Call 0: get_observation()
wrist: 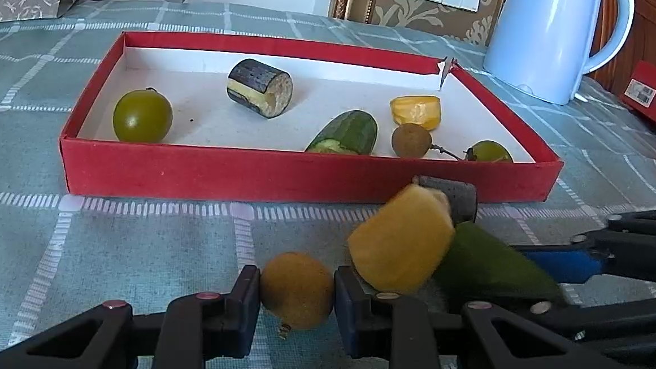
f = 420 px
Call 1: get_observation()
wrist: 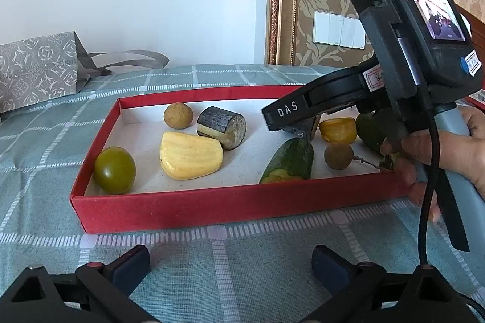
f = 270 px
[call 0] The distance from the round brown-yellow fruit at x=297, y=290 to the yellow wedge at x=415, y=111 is 21.9 centimetres.
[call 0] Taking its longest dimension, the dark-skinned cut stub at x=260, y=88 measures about 4.9 centimetres.
